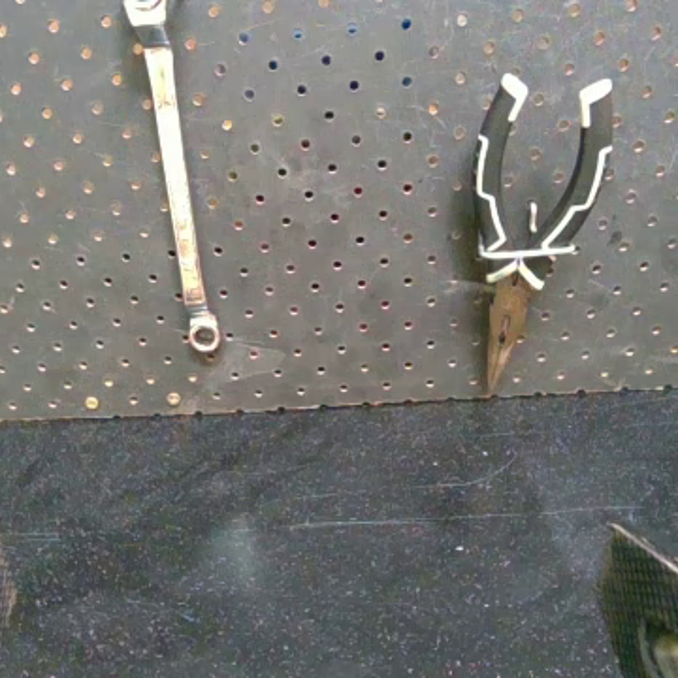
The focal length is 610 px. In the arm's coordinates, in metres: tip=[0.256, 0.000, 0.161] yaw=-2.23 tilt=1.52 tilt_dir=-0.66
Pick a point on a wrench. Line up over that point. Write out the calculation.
Wrench: at (202, 326)
Going straight down, the gripper lands: below the image
Offset right in the image ≈ -0.071 m
Offset up in the image ≈ 0.244 m
Image right, in the arm's axes = (cos(yaw), sin(yaw)) = (cos(-2.23), sin(-2.23)) = (-0.612, -0.790)
Image up, in the arm's axes = (-sin(yaw), cos(yaw)) = (0.790, -0.612)
Move = offset right × image right + offset up × image up = -0.071 × (-0.612, -0.790) + 0.244 × (0.790, -0.612) = (0.236, -0.093) m
Goal = tip + move = (0.256, 0.000) + (0.236, -0.093) = (0.492, -0.093) m
Distance to move = √(0.236² + (-0.093)²) = 0.254 m
Lined up before moving (within 0.02 m)? 0.254 ≥ 0.02, so no
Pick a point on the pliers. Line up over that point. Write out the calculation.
Pliers: at (516, 251)
Going straight down, the gripper lands: below the image
Offset right in the image ≈ 0.098 m
Offset up in the image ≈ 0.228 m
Image right, in the arm's axes = (cos(yaw), sin(yaw)) = (cos(-2.23), sin(-2.23)) = (-0.612, -0.790)
Image up, in the arm's axes = (-sin(yaw), cos(yaw)) = (0.790, -0.612)
Move = offset right × image right + offset up × image up = 0.098 × (-0.612, -0.790) + 0.228 × (0.790, -0.612) = (0.120, -0.217) m
Goal = tip + move = (0.256, 0.000) + (0.120, -0.217) = (0.376, -0.217) m
Distance to move = √(0.120² + (-0.217)²) = 0.248 m
Lined up before moving (within 0.02 m)? 0.248 ≥ 0.02, so no
